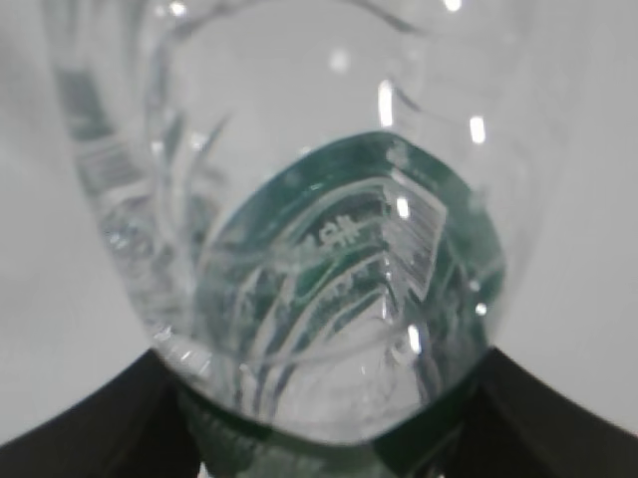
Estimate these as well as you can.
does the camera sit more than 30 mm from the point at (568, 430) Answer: yes
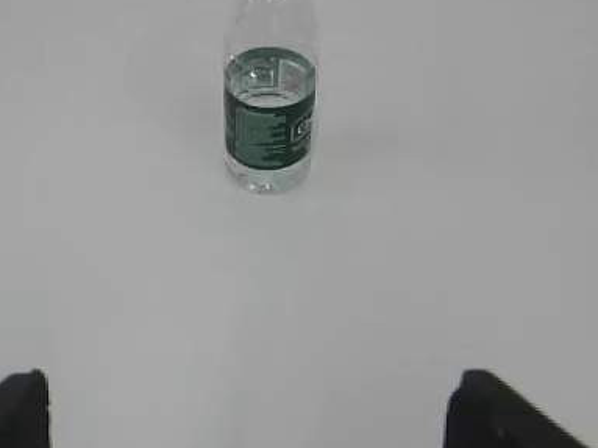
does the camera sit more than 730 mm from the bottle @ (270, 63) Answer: no
